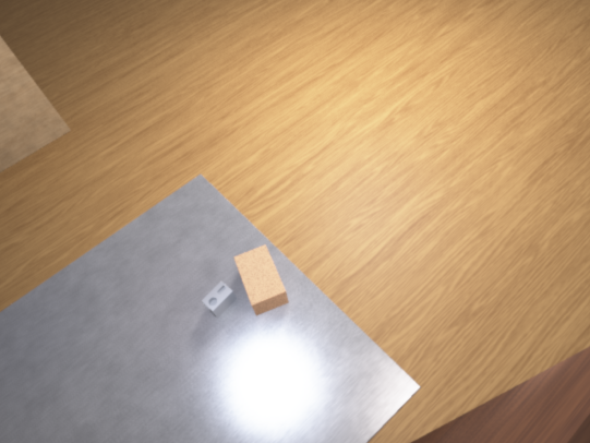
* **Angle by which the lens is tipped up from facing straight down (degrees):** 35
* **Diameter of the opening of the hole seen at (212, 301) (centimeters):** 2.1
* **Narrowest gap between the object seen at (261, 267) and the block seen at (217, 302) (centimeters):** 3.0
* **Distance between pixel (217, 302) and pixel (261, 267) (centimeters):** 13.0
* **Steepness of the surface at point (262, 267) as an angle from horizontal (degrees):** 0
